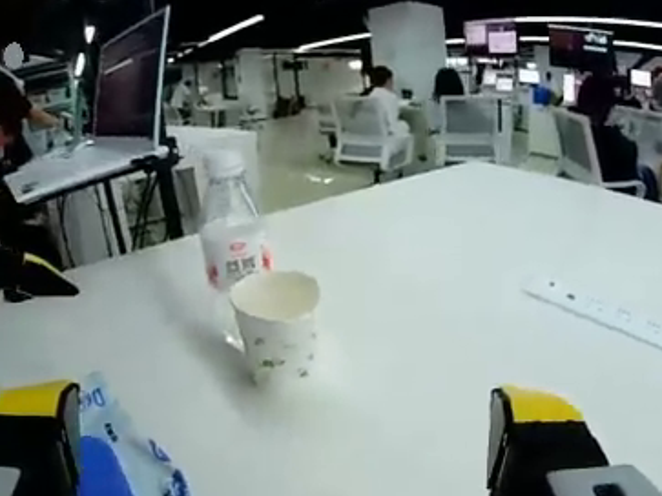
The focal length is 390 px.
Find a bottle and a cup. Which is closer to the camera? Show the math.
Bottle: at (236, 250), depth ≈ 31.4 cm
Cup: at (276, 301), depth ≈ 28.4 cm
Depths: 28.4 < 31.4
Closer: cup
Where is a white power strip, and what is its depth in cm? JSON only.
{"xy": [604, 314], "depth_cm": 29.7}
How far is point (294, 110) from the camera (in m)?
5.304
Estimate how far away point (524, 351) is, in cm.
28.6
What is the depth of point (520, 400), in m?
0.080
